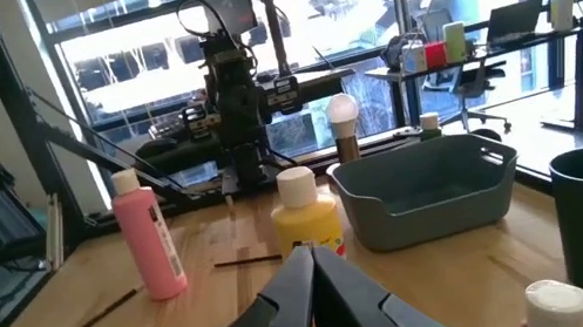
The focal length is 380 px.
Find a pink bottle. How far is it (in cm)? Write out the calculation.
Position in the image: (139, 216)
Edge pixels: (122, 171), (170, 296)
Apparent size = sqrt((170 - 122)^2 + (296 - 171)^2) = 134 px
Real size ≈ 16.3 cm
Depth = focal length * real size / apparent size = 380 * 16.3 / 134 = 46.2 cm
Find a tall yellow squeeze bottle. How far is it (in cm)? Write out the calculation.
Position in the image: (305, 216)
Edge pixels: (273, 220), (335, 207)
Apparent size = sqrt((335 - 273)^2 + (220 - 207)^2) = 63 px
Real size ≈ 4.6 cm
Depth = focal length * real size / apparent size = 380 * 4.6 / 63 = 27.7 cm
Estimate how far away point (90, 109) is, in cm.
351.7
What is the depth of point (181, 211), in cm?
76.1
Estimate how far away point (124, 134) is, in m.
3.593
